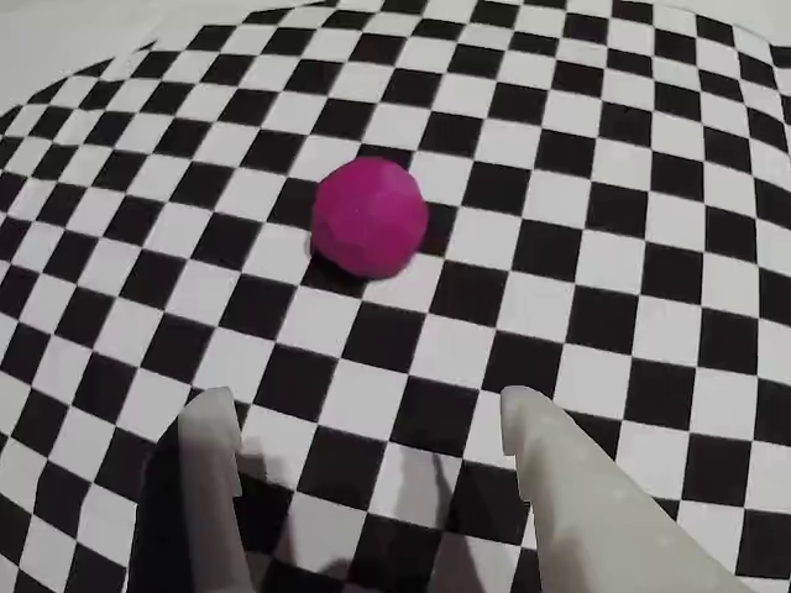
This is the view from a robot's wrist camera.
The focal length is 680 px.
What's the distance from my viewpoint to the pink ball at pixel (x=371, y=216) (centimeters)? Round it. roughly 18 centimeters
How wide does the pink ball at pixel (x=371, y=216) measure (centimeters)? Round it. roughly 3 centimeters
